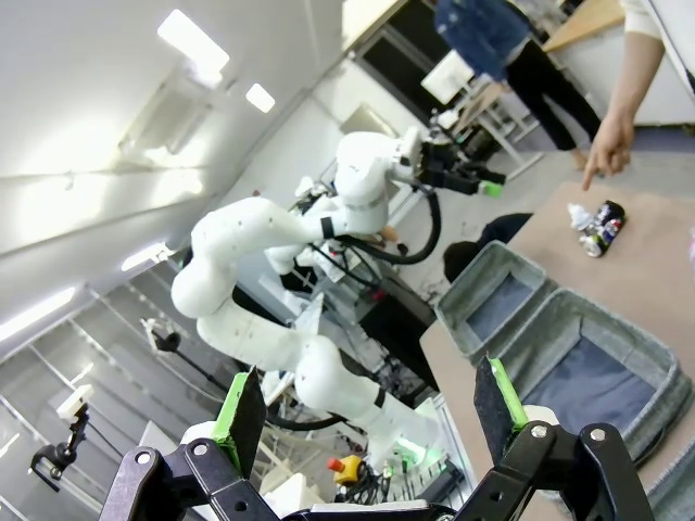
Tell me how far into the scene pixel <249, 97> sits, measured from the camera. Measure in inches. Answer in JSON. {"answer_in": 152.4}
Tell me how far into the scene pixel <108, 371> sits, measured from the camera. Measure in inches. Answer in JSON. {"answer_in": 118.0}
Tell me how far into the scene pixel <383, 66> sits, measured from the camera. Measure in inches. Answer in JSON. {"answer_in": 202.3}
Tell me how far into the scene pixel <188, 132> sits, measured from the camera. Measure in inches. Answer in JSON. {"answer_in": 129.0}
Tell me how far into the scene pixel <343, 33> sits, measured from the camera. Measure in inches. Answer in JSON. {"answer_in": 187.0}
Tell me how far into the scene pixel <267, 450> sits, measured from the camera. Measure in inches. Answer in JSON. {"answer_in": 89.5}
